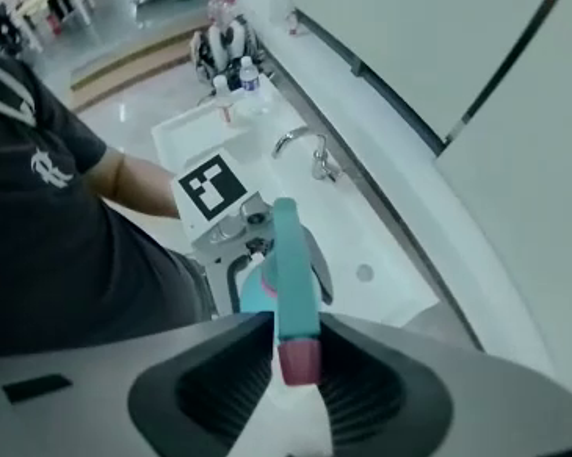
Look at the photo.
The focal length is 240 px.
**Question:** Taking depth into account, what's the distance between point 133,66 and point 445,125? No need to be exact.
**Answer:** 2988 mm.

**Question:** Estimate how far from the lens point 262,80 is. No need to be exact.
**Answer:** 826 mm.

**Question:** Estimate how far from the lens point 144,27 is. No need to be exact.
**Answer:** 2039 mm.

**Question:** Depth of point 358,91 minus depth of point 459,174? No need to be exact.
**Answer:** 338 mm.

**Question:** Need depth of point 133,66 from the camera. No need to be exact.
**Answer:** 1987 mm.

**Question:** In this photo, does point 445,125 lie less than 2000 mm from the point the shot was taken from? Write 1 for yes and 0 for no.
**Answer:** 1

